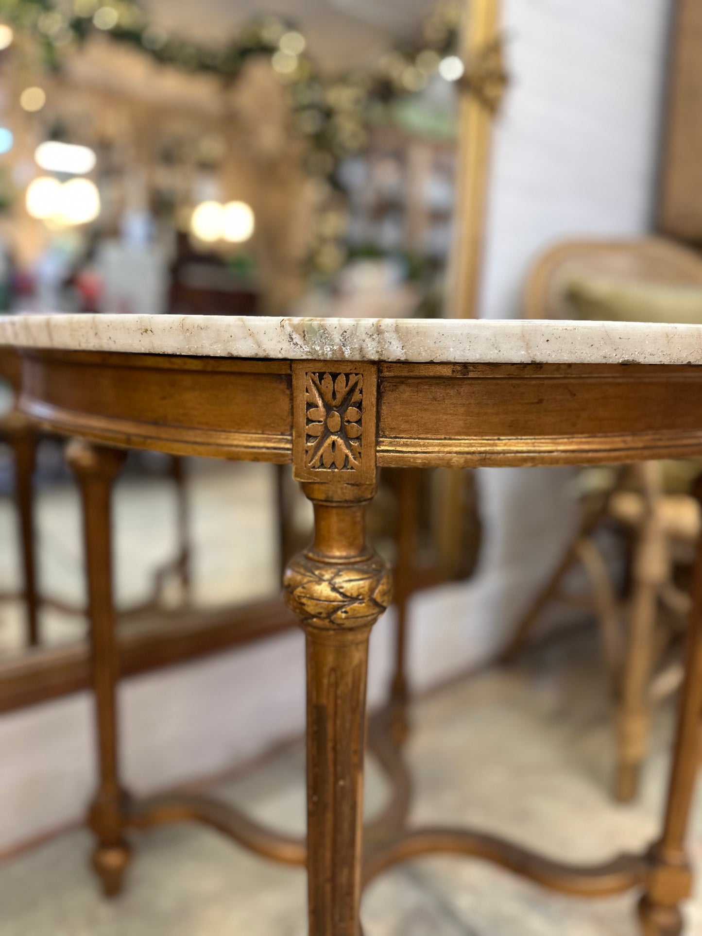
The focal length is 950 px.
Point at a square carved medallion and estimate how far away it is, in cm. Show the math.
Position in the image: (334, 421)
Edges: (332, 361), (337, 480)
Size in the image = √((337 - 332)² + (480 - 361)²) = 119 px
True size ≈ 8.2 cm
Depth = focal length · true size / size in the image = 950 · 8.2 / 119 = 65.5 cm
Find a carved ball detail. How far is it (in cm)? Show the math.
Position in the image: (338, 591)
Edges: (284, 590), (391, 592)
Size in the image = √((391 - 284)² + (592 - 590)²) = 107 px
True size ≈ 7.6 cm
Depth = focal length · true size / size in the image = 950 · 7.6 / 107 = 67.5 cm
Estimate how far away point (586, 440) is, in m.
0.680
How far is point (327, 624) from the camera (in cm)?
68.0
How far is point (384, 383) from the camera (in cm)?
65.3
